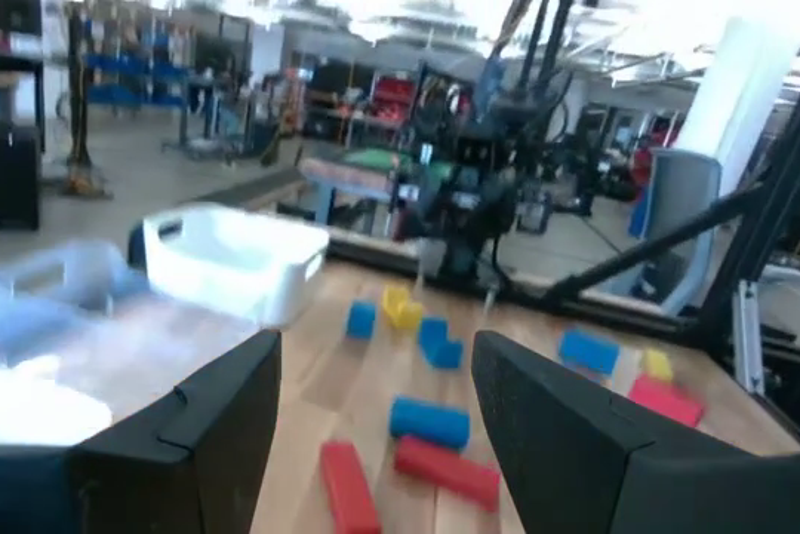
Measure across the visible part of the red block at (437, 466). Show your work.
Actual span: about 7.6 cm
Edge pixels: (397, 449), (498, 493)
Span in the image = sqrt((498 - 397)^2 + (493 - 449)^2) = 110 px
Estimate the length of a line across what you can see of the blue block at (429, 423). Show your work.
Actual span: about 6.3 cm
Edge pixels: (390, 415), (468, 431)
Span in the image = sqrt((468 - 390)^2 + (431 - 415)^2) = 80 px
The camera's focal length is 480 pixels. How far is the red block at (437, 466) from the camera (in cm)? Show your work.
Depth = focal length * actual span / span in the image = 480 * 7.6 / 110 = 33.2 cm
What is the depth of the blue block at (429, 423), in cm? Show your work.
Depth = focal length * actual span / span in the image = 480 * 6.3 / 80 = 37.8 cm
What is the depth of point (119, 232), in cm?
316.7
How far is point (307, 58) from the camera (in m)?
4.19
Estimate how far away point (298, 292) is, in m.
0.54
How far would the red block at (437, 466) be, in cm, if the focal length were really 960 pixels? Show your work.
Depth = focal length * actual span / span in the image = 960 * 7.6 / 110 = 66.3 cm
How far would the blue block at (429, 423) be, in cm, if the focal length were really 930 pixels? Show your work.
Depth = focal length * actual span / span in the image = 930 * 6.3 / 80 = 73.2 cm
